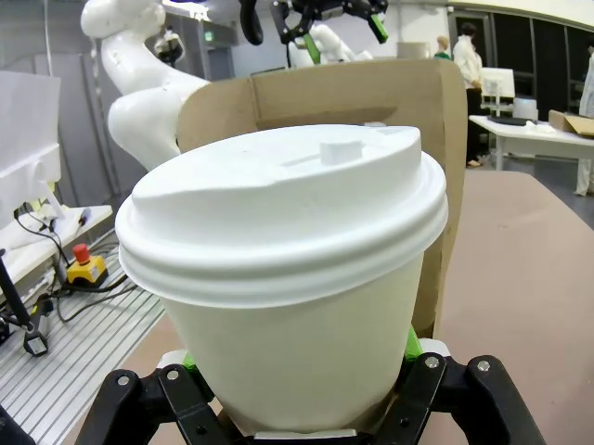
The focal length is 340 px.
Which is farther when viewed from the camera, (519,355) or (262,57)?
(262,57)

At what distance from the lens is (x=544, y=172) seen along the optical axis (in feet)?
11.235

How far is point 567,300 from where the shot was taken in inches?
10.96

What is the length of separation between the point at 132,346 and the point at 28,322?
192mm

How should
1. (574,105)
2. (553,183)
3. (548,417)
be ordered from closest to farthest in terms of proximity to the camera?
(548,417)
(553,183)
(574,105)

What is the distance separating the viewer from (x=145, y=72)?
62.0 centimetres

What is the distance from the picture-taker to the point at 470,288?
336 millimetres

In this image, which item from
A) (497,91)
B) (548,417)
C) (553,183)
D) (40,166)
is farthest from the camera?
(497,91)

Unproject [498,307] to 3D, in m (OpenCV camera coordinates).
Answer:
(0.207, 0.079, 0.298)

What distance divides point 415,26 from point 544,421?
646.5 cm

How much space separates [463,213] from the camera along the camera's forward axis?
20.15 inches

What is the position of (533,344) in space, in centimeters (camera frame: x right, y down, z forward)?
(21.5, 10.4, 24.2)

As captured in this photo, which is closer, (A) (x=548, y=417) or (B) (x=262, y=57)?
(A) (x=548, y=417)

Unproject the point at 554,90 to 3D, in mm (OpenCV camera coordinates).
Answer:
(4812, -2616, 4589)

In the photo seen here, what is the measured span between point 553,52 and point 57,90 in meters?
7.083

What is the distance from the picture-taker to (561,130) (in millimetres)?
1283

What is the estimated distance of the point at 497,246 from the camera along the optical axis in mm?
406

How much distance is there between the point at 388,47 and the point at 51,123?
5797 millimetres

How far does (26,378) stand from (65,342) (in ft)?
0.388

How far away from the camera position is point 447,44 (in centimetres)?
393.6

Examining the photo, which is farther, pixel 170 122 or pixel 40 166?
pixel 40 166

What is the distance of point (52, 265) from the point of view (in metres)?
0.709

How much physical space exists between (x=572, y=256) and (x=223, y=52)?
20.972ft
